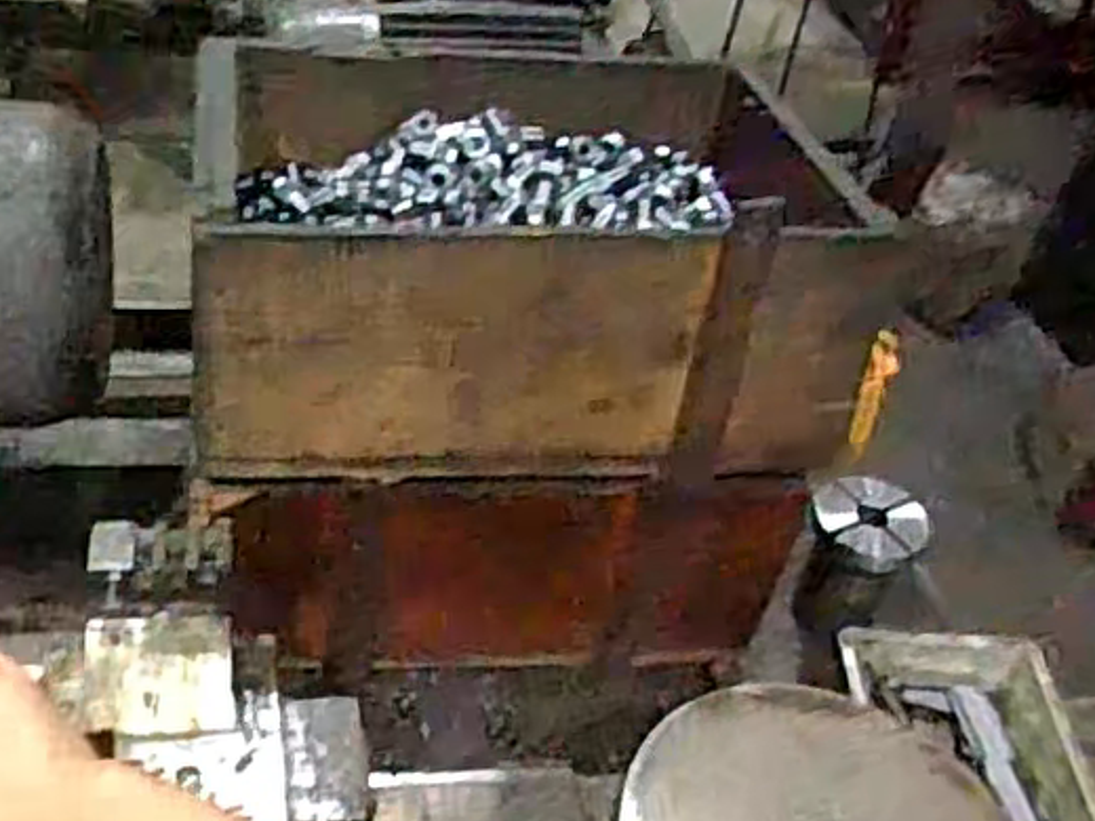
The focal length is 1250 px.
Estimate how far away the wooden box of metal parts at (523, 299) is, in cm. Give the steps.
Edge pixels: (190, 259), (917, 259)
Physical span ≈ 41.8 cm
Apparent span = 917 - 190 = 727 px
Depth = focal length * physical span / apparent span = 1250 * 41.8 / 727 = 71.9 cm
